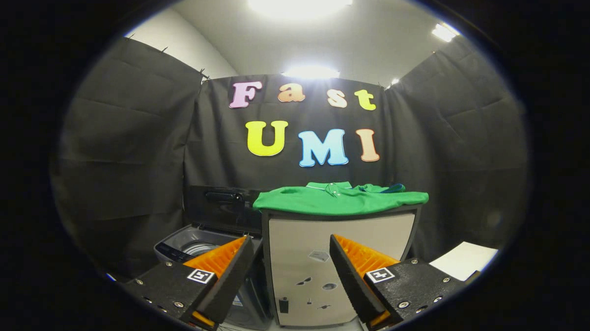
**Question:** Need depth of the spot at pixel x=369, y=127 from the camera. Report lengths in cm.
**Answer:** 116.2 cm

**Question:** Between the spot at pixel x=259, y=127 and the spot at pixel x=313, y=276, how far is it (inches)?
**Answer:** 45.5 in

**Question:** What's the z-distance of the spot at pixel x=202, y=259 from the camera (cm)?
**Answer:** 8.3 cm

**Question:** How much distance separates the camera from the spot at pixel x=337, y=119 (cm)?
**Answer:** 120.1 cm

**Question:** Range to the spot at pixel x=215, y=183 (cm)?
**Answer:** 103.6 cm

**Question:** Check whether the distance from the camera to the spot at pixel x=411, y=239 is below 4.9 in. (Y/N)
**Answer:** N

